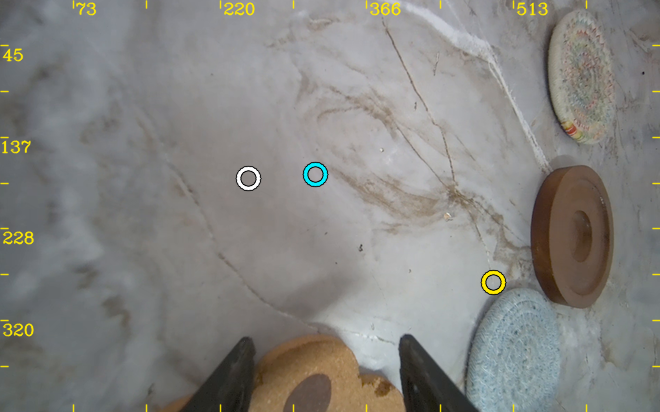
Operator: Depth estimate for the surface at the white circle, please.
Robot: 99 mm
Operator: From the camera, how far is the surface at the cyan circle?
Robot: 111 mm
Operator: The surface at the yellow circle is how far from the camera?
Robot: 163 mm
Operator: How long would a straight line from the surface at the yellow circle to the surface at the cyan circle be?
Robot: 144 mm
